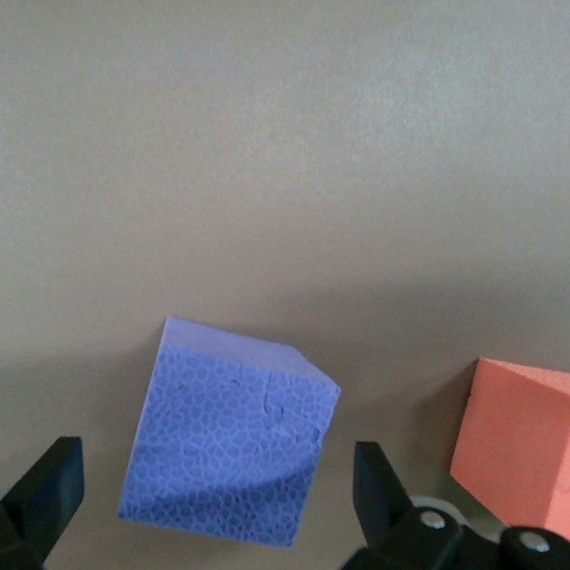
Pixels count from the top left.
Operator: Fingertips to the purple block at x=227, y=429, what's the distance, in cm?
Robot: I estimate 2.7 centimeters.
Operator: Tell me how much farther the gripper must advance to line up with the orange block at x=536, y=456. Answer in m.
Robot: 0.014 meters from the fingertips.
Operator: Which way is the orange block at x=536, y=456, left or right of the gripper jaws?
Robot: Pretty sure it's right.
